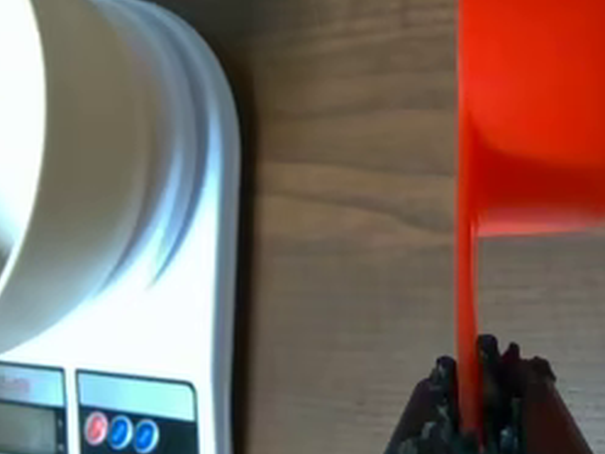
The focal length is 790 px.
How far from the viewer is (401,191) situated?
0.30m

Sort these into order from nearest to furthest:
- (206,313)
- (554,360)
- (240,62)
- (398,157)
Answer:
(554,360) → (398,157) → (206,313) → (240,62)

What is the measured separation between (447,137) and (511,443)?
223 millimetres

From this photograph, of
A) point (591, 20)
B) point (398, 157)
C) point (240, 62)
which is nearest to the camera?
point (591, 20)

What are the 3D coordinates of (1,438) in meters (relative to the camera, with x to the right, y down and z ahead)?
(-0.131, 0.093, 0.395)

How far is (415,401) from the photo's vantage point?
90mm

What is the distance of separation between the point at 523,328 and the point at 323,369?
8.4 centimetres

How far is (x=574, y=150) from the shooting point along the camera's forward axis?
97 millimetres

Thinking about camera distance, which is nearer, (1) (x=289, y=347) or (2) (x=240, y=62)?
(1) (x=289, y=347)

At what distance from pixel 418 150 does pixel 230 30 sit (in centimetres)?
11.0

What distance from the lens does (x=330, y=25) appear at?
32.2 cm

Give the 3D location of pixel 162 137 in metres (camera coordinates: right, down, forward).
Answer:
(-0.051, -0.034, 0.314)

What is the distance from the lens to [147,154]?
310 mm

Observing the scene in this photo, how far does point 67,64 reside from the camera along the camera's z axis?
268 mm

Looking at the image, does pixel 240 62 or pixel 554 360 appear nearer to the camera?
pixel 554 360

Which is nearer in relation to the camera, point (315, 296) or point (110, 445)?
point (315, 296)

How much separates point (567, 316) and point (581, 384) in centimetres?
2.3

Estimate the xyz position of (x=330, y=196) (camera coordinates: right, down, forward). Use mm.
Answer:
(12, -12, 318)

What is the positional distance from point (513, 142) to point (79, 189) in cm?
20.0

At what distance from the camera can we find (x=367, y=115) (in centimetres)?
31.1

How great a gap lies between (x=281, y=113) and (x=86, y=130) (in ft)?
0.29

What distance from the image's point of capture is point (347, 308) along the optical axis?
0.31m

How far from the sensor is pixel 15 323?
0.933 ft
